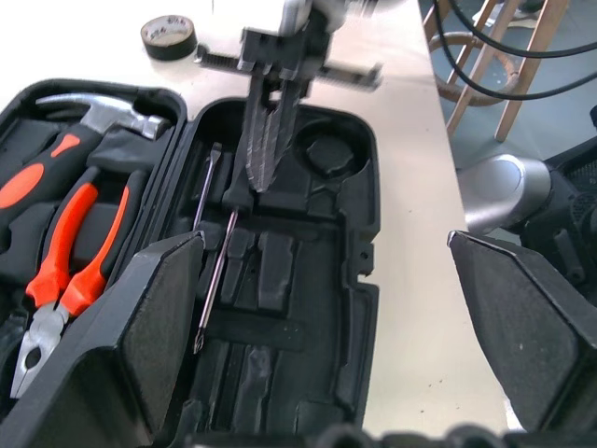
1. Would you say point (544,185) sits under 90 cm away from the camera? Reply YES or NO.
YES.
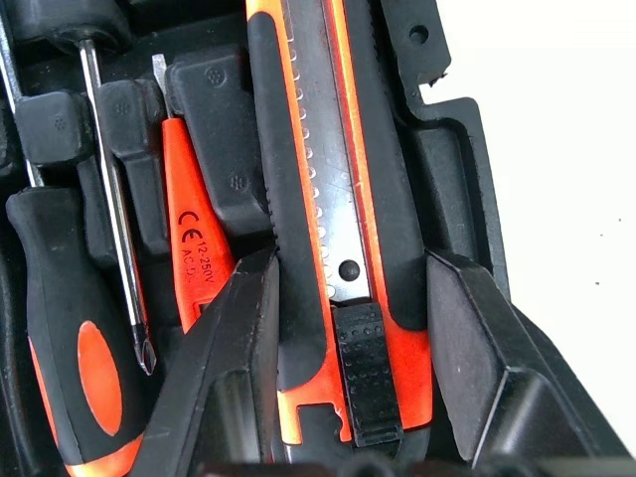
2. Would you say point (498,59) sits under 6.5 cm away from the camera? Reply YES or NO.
NO.
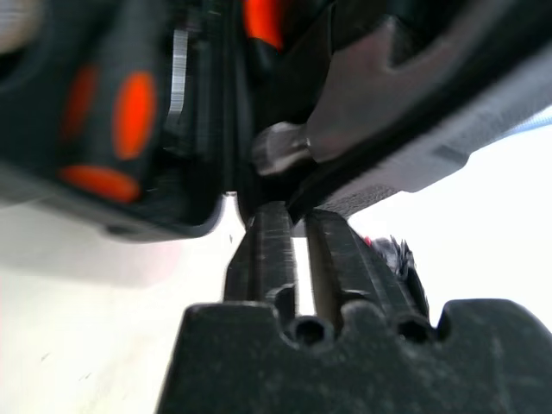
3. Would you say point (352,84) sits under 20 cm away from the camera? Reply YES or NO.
YES.
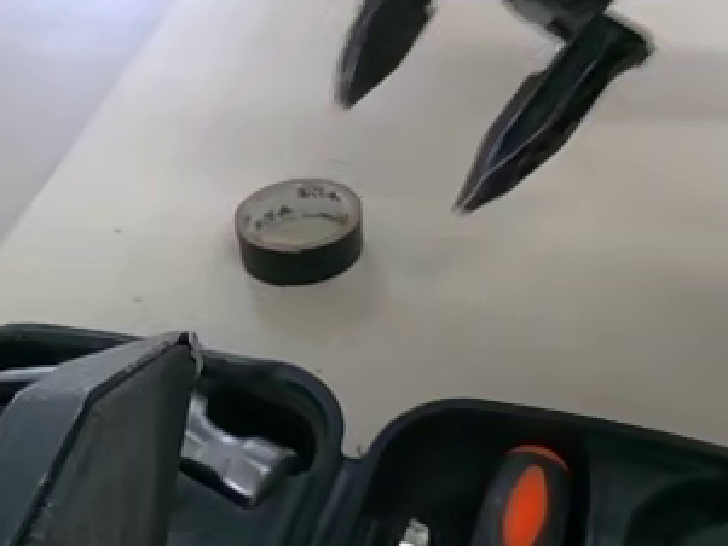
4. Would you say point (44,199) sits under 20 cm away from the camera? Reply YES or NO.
NO.
